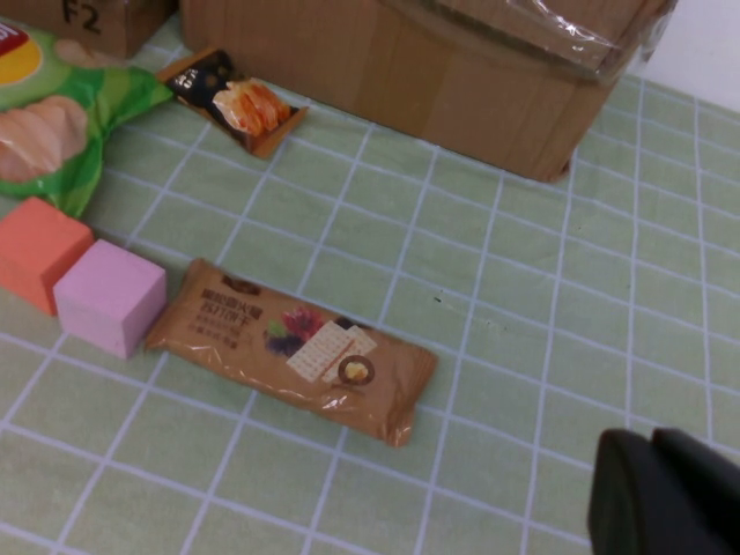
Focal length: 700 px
Of the small dark snack packet near x=231, y=102 and the brown biscuit packet near x=289, y=347, the one in front from the camera's view is the brown biscuit packet.
The orange block near x=42, y=249 is at a depth of 329 millimetres.
Point x=456, y=302 lies at roughly 407 millimetres from the camera.
Between the pink block near x=109, y=301 and the small dark snack packet near x=231, y=102, the distance is 174 millimetres.
Of the pink block near x=109, y=301 and point x=645, y=362, nearest the camera position is the pink block near x=109, y=301.
A straight line from the orange block near x=42, y=249 to the brown biscuit packet near x=289, y=347 would be 124 millimetres long.
